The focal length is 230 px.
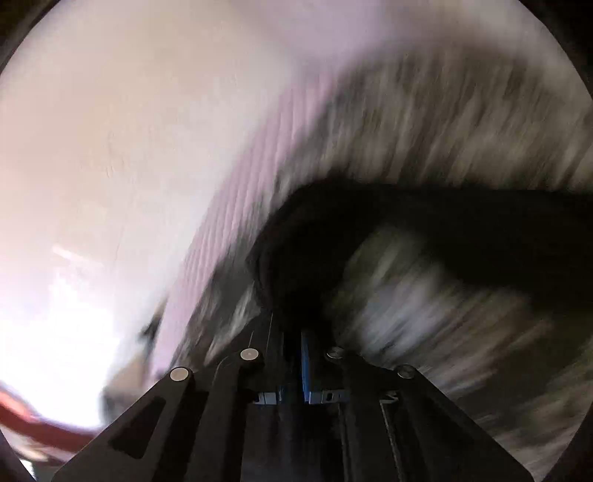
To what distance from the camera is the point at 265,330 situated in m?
0.093

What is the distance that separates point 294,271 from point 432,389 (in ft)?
0.286

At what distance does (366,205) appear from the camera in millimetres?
107

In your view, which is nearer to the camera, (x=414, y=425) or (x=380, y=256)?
(x=414, y=425)

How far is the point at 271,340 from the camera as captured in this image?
8.7 cm

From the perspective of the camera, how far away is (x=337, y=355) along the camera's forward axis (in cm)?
7.6

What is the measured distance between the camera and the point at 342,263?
0.118 m

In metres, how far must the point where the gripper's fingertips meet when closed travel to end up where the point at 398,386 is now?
0.078

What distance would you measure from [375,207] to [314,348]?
70mm

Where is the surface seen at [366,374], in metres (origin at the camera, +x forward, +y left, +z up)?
(0.063, -0.023, -0.039)

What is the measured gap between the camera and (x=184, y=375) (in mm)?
64

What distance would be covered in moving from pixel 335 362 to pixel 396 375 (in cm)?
2.2

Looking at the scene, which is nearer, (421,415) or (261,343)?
(421,415)

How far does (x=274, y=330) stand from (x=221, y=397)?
4.2 centimetres

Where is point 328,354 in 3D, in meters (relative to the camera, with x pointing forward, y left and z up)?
(0.077, -0.013, -0.037)

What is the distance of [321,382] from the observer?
6.6 centimetres

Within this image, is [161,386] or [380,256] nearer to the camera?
[161,386]

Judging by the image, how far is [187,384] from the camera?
60 mm

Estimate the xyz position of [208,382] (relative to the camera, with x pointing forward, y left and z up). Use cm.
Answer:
(6.5, 2.9, -4.4)

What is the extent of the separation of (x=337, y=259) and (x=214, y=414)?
91 millimetres

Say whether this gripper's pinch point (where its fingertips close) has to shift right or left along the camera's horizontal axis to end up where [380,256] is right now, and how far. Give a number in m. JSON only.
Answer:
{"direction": "right", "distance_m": 0.041}

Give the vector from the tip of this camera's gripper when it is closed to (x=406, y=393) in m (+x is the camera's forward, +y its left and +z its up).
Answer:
(-0.074, -0.034, -0.007)

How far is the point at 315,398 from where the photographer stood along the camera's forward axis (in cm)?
6.4

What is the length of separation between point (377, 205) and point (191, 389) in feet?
0.360
